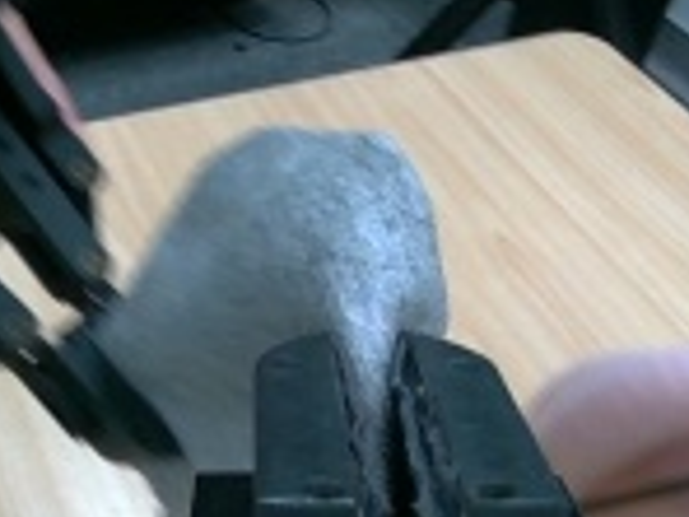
- what is distance of the surface at (402, 342) to the camera
No need to be exact. Tell me briefly.
- Looks like 125 mm.
- From the viewpoint of this shot, is the surface at (458, 370) under 200 mm away? Write 1 for yes and 0 for no.
- 1
- Distance of the surface at (509, 104) from the lens? No need to be exact. Tell me briefly.
- Depth: 631 mm.
- Between the surface at (2, 449) and the surface at (81, 216), which is at greater depth? Answer in a sentence.
- The surface at (2, 449) is more distant.
- Between the surface at (458, 370) and the surface at (509, 104), what's the distance? No need to be exact. Tell me briefly.
- Just about 540 mm.
- How far away does the surface at (621, 207) sit from the point where this was shot? No need to be exact. Tell me briefly.
- Estimated at 572 mm.
